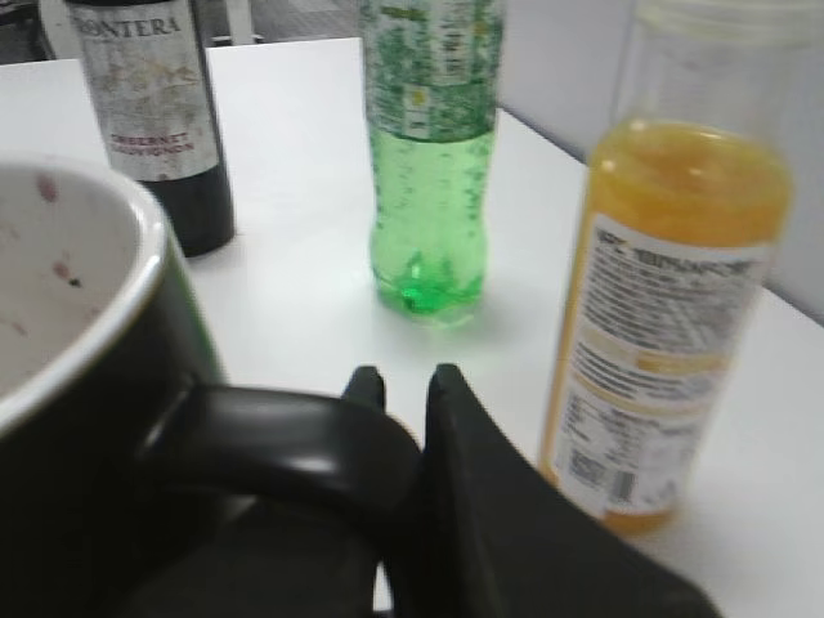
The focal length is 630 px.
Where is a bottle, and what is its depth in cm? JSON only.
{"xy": [144, 61], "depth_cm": 29.5}
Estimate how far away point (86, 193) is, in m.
0.103
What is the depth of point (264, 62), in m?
0.650
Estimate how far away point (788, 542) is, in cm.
21.6
